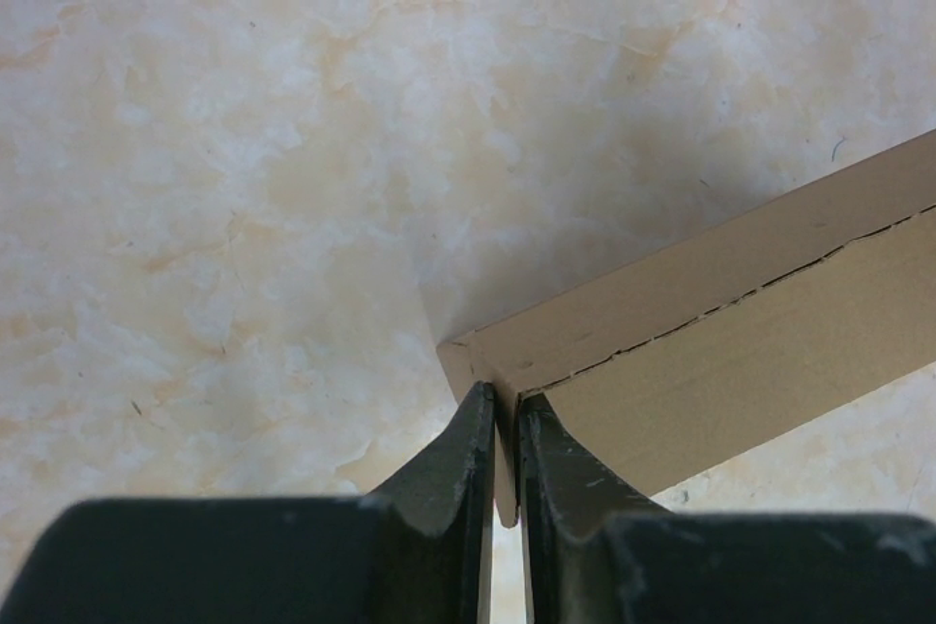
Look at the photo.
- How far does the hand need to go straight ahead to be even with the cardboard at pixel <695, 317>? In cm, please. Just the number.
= 3.2
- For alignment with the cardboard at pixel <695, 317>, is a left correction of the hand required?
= No
